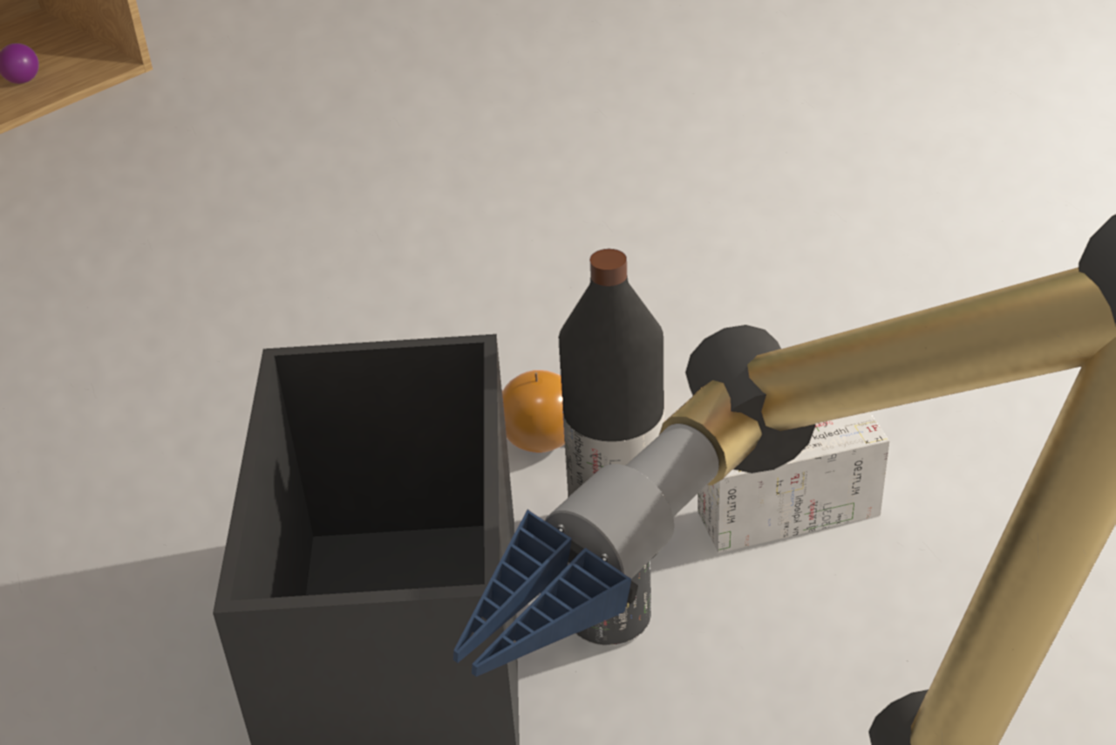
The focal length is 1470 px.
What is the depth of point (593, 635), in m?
1.255
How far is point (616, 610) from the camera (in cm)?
89.2
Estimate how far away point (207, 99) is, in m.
2.078
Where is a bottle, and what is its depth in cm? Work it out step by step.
Location: (609, 372)
Edge pixels: (561, 374), (663, 368)
Size in pixels = sqrt((663 - 561)^2 + (374 - 368)^2) = 102 px
Real size ≈ 8.5 cm
Depth = focal length * real size / size in pixels = 1470 * 8.5 / 102 = 122.5 cm
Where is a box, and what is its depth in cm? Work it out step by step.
Location: (802, 488)
Edge pixels: (698, 504), (887, 460)
Size in pixels = sqrt((887 - 698)^2 + (504 - 460)^2) = 194 px
Real size ≈ 17.6 cm
Depth = focal length * real size / size in pixels = 1470 * 17.6 / 194 = 133.4 cm
